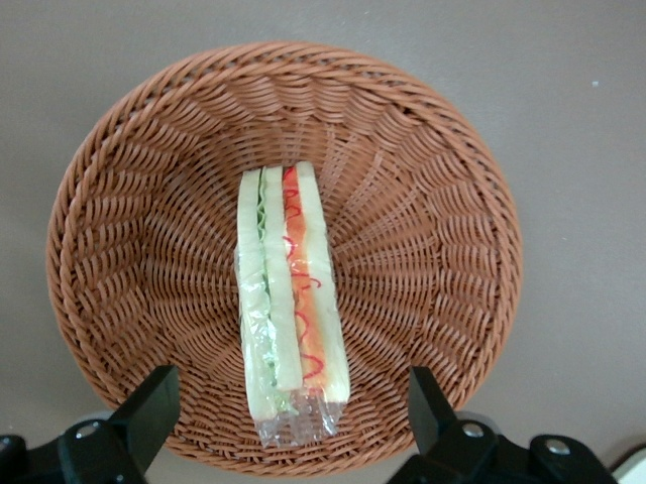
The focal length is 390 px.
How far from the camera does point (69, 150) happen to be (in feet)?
0.878

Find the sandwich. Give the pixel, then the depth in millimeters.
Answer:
[288, 308], 197 millimeters

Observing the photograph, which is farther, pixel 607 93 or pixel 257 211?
pixel 607 93

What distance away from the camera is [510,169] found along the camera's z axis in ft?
0.916

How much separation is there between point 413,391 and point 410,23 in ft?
0.746

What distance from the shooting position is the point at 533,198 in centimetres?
28.6

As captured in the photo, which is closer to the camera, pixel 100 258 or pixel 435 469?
pixel 435 469

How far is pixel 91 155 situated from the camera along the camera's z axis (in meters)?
0.216

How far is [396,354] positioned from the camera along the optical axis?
308mm

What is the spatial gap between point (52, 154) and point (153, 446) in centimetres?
23.3

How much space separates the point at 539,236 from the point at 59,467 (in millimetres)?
308

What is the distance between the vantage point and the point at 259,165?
0.263 metres

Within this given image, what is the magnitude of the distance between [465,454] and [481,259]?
0.588 feet

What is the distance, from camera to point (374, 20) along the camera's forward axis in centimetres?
25.0

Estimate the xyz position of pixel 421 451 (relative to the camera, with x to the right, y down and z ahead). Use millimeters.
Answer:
(31, 67, 128)

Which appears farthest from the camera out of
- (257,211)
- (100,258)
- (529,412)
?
(529,412)

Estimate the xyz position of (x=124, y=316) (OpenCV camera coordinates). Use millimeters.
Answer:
(-142, 49, 275)

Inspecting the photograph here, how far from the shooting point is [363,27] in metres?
0.251
